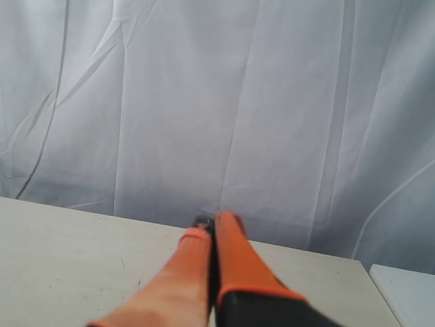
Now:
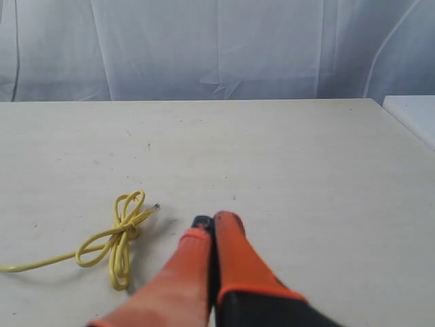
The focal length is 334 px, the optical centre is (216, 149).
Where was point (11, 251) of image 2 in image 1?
out of view
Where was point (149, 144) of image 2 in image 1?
[139, 281]
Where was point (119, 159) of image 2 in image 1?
[107, 296]
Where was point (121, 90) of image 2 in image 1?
[125, 203]
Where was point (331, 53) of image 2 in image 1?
[326, 209]
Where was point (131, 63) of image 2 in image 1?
[141, 181]
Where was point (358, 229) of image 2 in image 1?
out of view
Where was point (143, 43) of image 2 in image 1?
[156, 167]
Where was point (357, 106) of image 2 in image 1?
[345, 269]
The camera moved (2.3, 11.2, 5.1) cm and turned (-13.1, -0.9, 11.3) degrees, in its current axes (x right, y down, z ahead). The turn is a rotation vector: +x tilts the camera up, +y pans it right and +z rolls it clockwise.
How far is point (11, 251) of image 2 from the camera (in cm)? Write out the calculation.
In image 1: out of view, so can't triangulate
Depth by eye ~ 34.9 cm
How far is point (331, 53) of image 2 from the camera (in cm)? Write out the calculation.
In image 1: (326, 209)
Lens distortion: small
Corrected for the turn = (326, 209) rotated by (13.1, 0.9, -11.3) degrees = (333, 109)
Parallax in y = 109 - 53 = 56 px
Pixels from centre = 109 - 149 = -40 px
Depth = (focal length * move down - pixels from centre * move ahead) / parallax = (334 * 11.2 - (-40) * 5.1) / 56 = (3740.8 - (-204)) / 56 = 3944.8 / 56 = 70.4 cm
